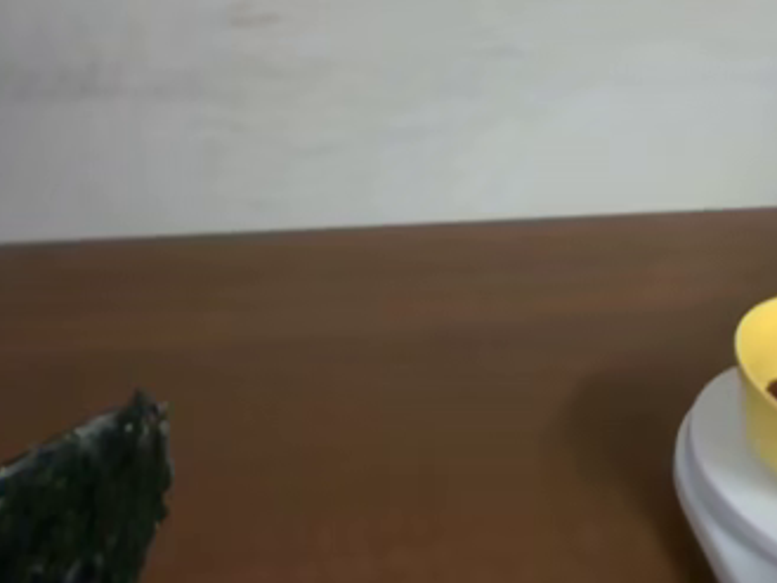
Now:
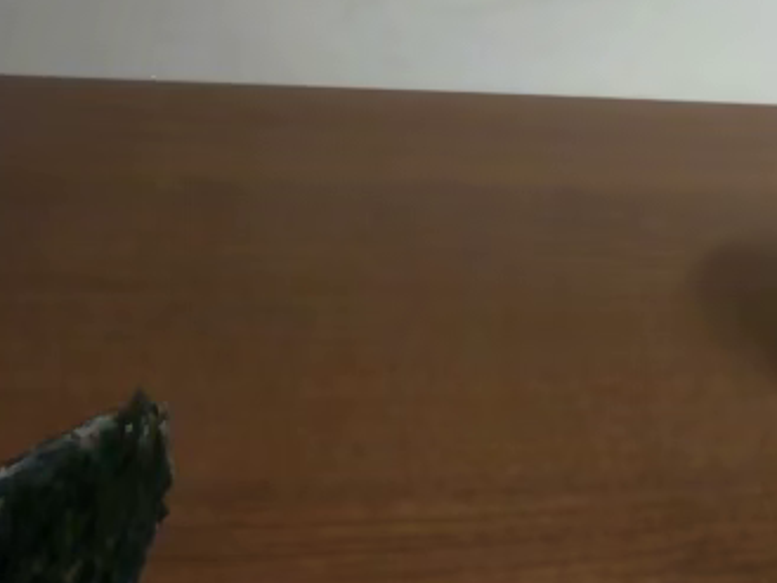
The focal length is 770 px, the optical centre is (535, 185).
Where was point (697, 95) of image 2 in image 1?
[566, 211]
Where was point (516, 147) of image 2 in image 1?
[386, 285]
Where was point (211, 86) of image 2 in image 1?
[66, 244]
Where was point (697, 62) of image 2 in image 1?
[562, 180]
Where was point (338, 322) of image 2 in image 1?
[195, 508]
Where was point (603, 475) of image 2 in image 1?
out of view
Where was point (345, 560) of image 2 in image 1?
out of view
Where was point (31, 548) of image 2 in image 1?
on the gripper
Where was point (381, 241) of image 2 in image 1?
[243, 408]
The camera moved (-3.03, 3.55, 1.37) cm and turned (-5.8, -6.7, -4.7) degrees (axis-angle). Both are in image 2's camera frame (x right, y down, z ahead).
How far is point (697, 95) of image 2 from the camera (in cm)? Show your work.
Same point in image 1: (566, 211)
Lens distortion: small
Without the rotation = (566, 211) rotated by (5.8, 6.7, 4.7) degrees = (658, 139)
Disparity in y = 139 - 95 = 44 px
Pixels from centre = 139 - 185 = -46 px
Depth = (focal length · move down - pixels from centre · move ahead) / disparity = (770 · 3.55 - (-46) · 1.37) / 44 = (2733.5 - (-63.02)) / 44 = 2796.52 / 44 = 63.6 cm
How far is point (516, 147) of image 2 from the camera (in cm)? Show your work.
Same point in image 1: (386, 285)
Lens distortion: small
Without the rotation = (386, 285) rotated by (5.8, 6.7, 4.7) degrees = (474, 197)
Disparity in y = 197 - 147 = 50 px
Pixels from centre = 197 - 185 = 12 px
Depth = (focal length · move down - pixels from centre · move ahead) / disparity = (770 · 3.55 - 12 · 1.37) / 50 = (2733.5 - 16.44) / 50 = 2717.06 / 50 = 54.3 cm
